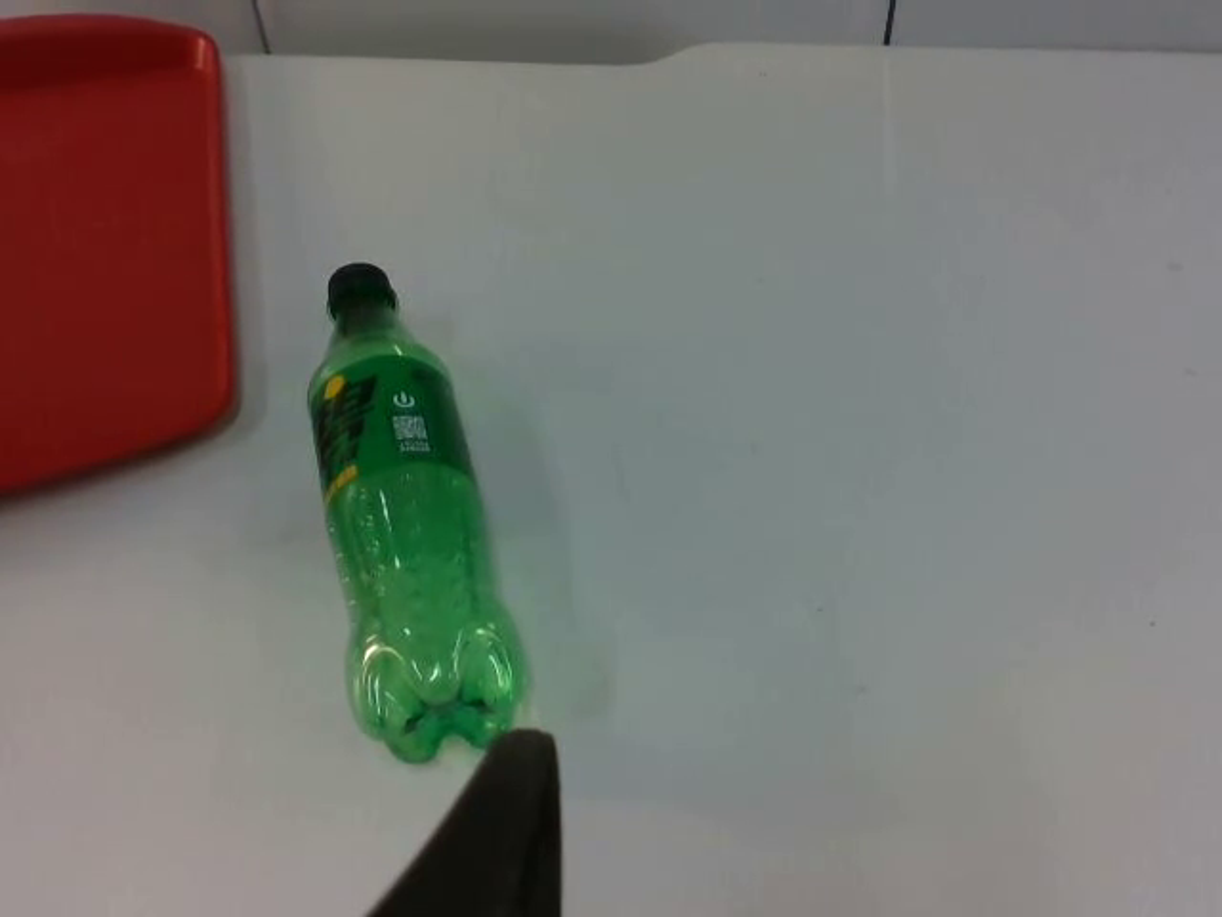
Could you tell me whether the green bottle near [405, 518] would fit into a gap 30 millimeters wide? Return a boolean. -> false
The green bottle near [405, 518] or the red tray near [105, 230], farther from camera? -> the red tray
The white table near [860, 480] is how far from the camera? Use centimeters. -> ~50.6 centimeters
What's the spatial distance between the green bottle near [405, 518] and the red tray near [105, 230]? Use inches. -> ~12.3 inches
